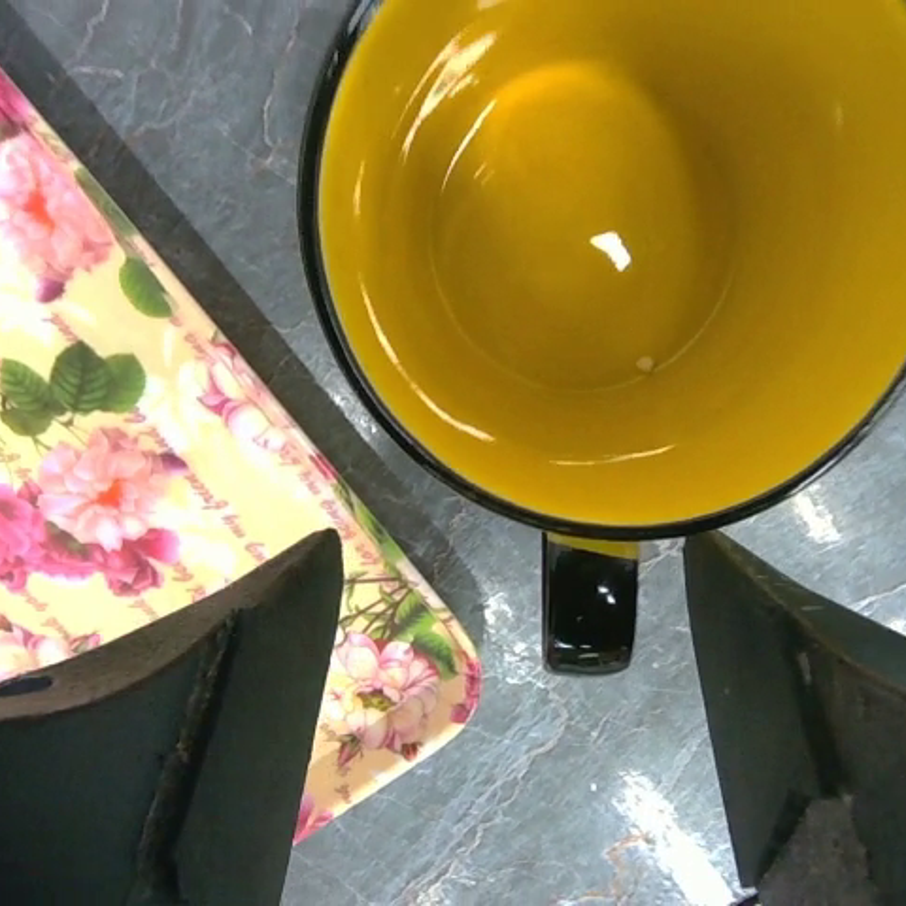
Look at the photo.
forward gripper travel left to the yellow mug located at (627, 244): 5.8cm
end effector lateral offset to the yellow mug: right 2.5cm
